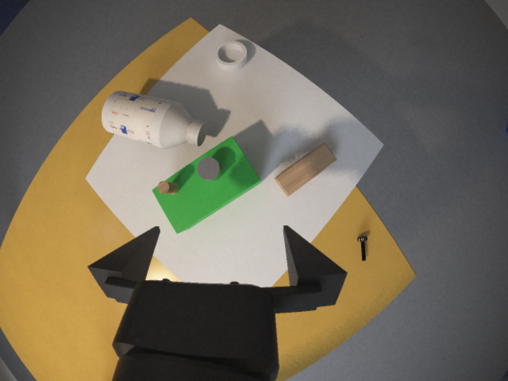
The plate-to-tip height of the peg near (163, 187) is 0.029 m.
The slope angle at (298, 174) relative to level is 0 degrees.
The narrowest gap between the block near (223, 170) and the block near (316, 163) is 0.018 m.
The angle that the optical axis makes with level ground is 88 degrees.
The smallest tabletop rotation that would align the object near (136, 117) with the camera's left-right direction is 18 degrees.
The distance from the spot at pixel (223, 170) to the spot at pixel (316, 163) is 0.116 m.
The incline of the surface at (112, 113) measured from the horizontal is 19 degrees.
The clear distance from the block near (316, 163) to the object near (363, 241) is 0.102 m.
